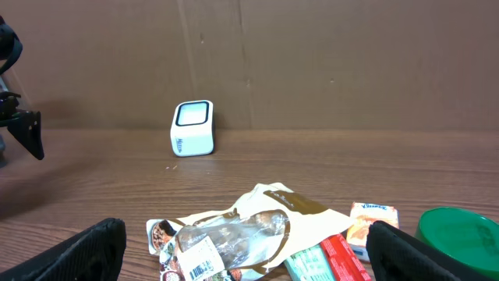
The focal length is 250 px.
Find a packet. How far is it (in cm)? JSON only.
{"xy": [226, 245], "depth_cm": 27.7}
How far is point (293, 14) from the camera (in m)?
0.522
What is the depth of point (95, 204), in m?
0.428
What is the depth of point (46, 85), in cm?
76.6
